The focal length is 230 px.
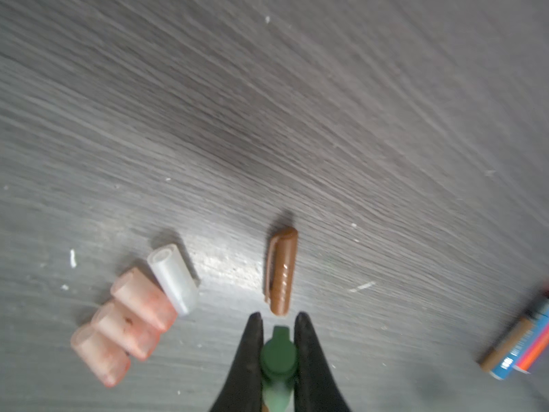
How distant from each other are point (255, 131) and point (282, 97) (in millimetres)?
20

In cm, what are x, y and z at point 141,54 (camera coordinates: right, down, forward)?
(-5.5, -5.9, 9.3)

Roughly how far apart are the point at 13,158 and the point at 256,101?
0.351ft

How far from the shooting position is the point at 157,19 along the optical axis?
9.0cm

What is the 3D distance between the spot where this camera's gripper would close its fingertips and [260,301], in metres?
0.07

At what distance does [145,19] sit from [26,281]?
0.434 ft

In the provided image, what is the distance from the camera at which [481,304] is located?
24.1cm

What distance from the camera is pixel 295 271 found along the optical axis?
160mm

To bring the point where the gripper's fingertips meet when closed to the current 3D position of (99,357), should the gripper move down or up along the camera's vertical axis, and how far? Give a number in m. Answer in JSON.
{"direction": "down", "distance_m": 0.032}

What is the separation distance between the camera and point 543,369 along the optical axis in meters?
0.37

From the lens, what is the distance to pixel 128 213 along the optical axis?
0.383ft

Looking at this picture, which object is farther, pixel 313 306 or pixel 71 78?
pixel 313 306

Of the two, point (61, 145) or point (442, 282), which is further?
point (442, 282)

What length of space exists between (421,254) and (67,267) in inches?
9.25

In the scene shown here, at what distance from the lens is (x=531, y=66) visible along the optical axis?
143 millimetres

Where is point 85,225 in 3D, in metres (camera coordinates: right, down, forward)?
(-0.094, 0.009, 0.114)

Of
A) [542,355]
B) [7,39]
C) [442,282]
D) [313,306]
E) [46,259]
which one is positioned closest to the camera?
[7,39]

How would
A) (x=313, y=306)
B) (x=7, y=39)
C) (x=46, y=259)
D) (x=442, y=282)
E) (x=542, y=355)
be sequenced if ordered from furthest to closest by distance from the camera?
(x=542, y=355)
(x=442, y=282)
(x=313, y=306)
(x=46, y=259)
(x=7, y=39)

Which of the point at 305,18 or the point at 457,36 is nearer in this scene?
the point at 305,18

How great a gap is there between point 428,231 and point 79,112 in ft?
0.73

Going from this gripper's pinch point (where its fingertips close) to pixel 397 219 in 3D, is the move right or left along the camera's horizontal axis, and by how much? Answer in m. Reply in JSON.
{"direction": "right", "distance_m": 0.088}

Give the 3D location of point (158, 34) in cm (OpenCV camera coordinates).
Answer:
(-4.8, -6.6, 9.2)

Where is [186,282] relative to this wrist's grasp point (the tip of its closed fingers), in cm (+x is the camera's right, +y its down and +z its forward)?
(-4.9, -0.8, 3.2)

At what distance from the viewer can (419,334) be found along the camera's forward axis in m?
0.23

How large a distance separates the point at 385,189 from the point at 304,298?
0.09 meters

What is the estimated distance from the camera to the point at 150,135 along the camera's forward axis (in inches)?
4.16

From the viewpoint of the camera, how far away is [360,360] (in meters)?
0.22
